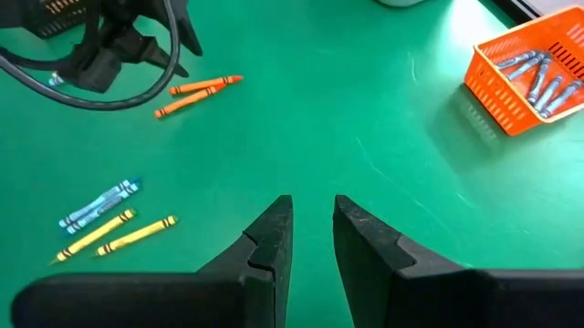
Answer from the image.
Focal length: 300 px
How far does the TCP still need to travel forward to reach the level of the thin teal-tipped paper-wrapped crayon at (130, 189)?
Roughly 19.0 centimetres
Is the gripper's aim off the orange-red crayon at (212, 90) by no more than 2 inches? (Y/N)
N
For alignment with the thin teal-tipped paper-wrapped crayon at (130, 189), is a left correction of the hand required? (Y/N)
Y
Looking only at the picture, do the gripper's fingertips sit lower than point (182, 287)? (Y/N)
N
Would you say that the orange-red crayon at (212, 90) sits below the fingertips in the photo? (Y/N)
N
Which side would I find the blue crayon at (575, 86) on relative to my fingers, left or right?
Right
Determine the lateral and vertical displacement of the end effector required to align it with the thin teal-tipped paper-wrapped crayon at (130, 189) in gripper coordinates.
Left: 18.1 centimetres; down: 8.4 centimetres
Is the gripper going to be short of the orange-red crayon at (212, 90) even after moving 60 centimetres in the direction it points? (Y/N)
N
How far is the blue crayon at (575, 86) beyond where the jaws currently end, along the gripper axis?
Roughly 26.9 centimetres
